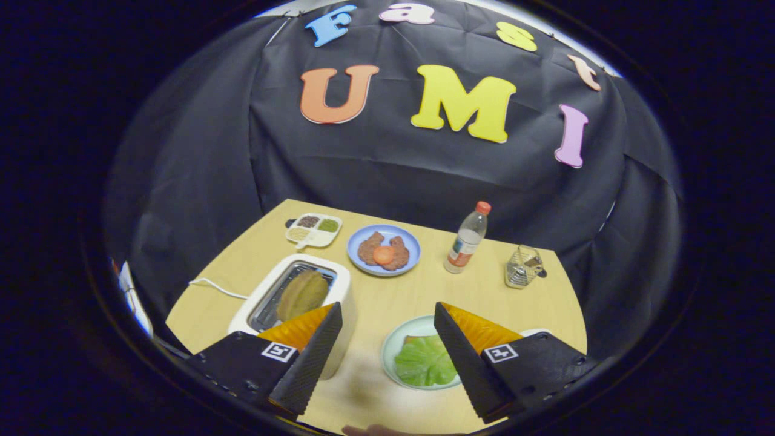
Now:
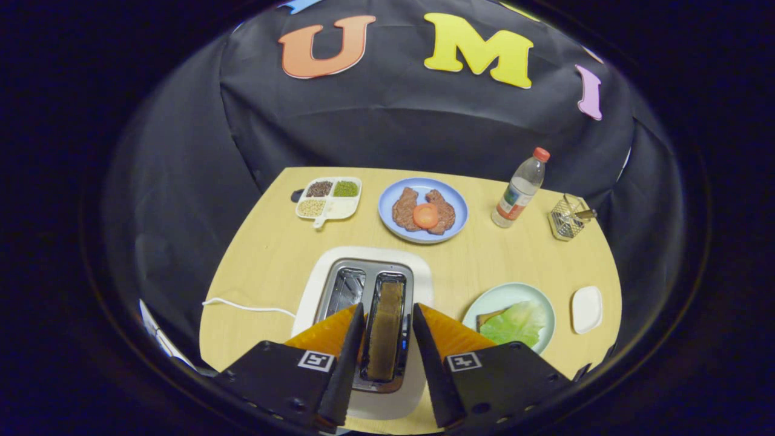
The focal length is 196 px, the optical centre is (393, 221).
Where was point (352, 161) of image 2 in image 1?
[342, 204]
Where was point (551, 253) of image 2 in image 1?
[498, 298]
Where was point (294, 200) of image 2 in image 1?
[287, 225]
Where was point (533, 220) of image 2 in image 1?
[486, 269]
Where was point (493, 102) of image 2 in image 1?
[468, 158]
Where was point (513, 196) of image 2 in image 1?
[458, 245]
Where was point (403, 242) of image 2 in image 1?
[360, 272]
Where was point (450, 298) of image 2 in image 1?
[385, 320]
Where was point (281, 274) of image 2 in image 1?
[261, 276]
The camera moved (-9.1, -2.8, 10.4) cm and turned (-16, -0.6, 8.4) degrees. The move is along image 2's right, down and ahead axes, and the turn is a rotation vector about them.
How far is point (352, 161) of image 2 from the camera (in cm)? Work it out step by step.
Match in image 1: (342, 204)
Lens distortion: too large to triangulate
Depth by eye ≈ 66.3 cm
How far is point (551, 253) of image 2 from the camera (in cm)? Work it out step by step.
Match in image 1: (498, 298)
Lens distortion: too large to triangulate
Depth by eye ≈ 37.3 cm
